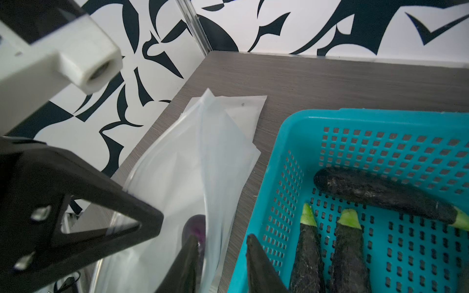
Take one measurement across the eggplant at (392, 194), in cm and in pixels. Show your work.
Actual size ≈ 3.2 cm
Edge pixels: (389, 209), (396, 182)
Size in the image = √((396 − 389)² + (209 − 182)²) = 28 px
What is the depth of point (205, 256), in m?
0.112
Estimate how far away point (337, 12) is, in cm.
33.6
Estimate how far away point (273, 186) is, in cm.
19.3
